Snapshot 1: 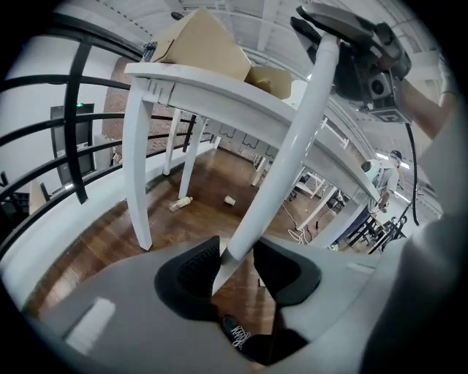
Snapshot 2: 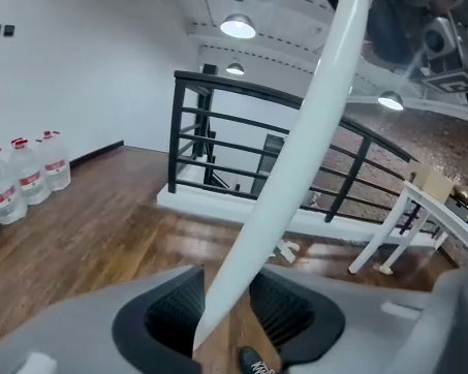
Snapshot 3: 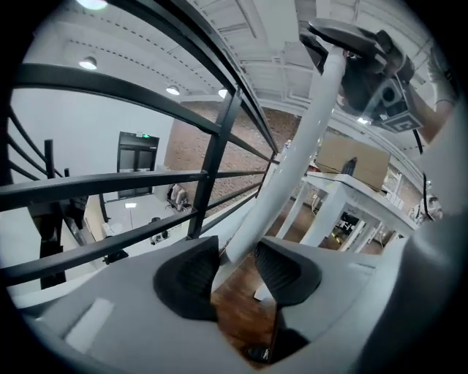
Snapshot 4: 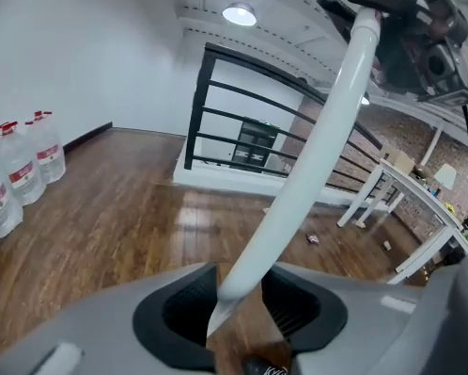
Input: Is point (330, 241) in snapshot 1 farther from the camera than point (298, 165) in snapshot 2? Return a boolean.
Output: True
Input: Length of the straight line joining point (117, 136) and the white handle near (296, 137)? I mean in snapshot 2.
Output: 2754 mm.
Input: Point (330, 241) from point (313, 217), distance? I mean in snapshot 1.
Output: 1894 mm.
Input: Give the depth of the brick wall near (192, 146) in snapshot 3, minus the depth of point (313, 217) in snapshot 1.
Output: 2638 mm.
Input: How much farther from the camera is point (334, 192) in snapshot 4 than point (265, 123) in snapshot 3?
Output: 1017 mm.
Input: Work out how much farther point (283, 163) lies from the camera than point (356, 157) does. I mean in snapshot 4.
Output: 3138 mm.
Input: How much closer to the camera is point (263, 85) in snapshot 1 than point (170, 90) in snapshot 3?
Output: 2564 mm.
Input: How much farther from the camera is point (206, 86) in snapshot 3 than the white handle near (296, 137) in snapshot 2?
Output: 3352 mm.
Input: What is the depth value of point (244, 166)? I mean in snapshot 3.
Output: 3576 mm.
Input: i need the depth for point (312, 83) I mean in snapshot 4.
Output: 5240 mm.
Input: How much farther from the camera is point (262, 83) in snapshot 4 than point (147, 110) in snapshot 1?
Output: 4857 mm.
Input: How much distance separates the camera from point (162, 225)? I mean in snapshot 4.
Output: 727 mm.
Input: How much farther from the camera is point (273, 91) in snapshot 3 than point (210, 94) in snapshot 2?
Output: 978 mm.
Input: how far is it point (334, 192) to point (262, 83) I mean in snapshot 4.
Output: 5472 mm.
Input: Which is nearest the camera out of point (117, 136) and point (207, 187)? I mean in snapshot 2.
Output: Point (207, 187).
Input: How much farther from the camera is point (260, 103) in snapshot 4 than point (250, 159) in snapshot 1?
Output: 2358 mm.
